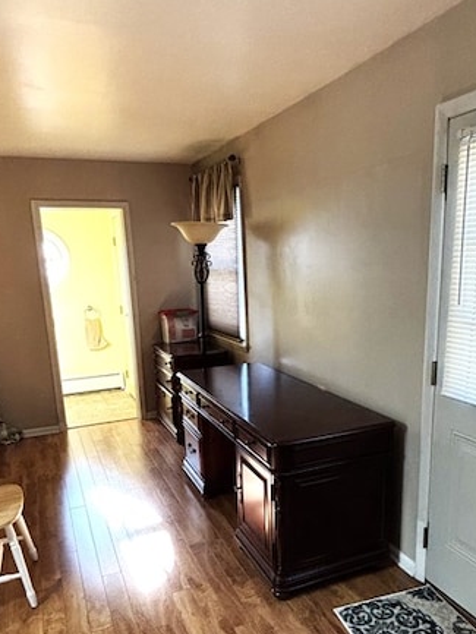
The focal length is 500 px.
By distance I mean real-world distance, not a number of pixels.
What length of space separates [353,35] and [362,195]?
25.6 inches

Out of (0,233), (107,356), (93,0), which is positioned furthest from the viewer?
(107,356)

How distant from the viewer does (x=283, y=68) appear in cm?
260

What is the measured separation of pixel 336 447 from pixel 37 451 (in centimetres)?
307

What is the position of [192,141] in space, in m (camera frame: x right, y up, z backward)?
(-0.35, 1.33, -4.13)

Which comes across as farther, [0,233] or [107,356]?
[107,356]

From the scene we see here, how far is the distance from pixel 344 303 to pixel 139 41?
152 cm

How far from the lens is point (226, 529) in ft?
9.17

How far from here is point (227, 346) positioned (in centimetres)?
442

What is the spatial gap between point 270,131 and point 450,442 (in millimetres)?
2323

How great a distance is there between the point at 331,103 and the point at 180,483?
257 cm

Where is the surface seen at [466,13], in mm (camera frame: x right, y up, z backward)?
(822, 1063, -1936)

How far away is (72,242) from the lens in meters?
6.09

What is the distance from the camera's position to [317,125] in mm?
2898

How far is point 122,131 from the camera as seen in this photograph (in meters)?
3.77

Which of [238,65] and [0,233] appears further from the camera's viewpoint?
[0,233]

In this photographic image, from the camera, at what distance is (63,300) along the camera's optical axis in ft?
20.0

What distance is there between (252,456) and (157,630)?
0.86 metres

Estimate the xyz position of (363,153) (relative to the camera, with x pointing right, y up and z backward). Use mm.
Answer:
(605, 757, -2504)

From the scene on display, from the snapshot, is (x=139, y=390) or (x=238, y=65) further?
(x=139, y=390)

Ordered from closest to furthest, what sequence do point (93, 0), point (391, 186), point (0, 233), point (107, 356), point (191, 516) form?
point (93, 0) < point (391, 186) < point (191, 516) < point (0, 233) < point (107, 356)

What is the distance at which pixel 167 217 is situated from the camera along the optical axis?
16.5 ft

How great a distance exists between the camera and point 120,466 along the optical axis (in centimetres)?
385
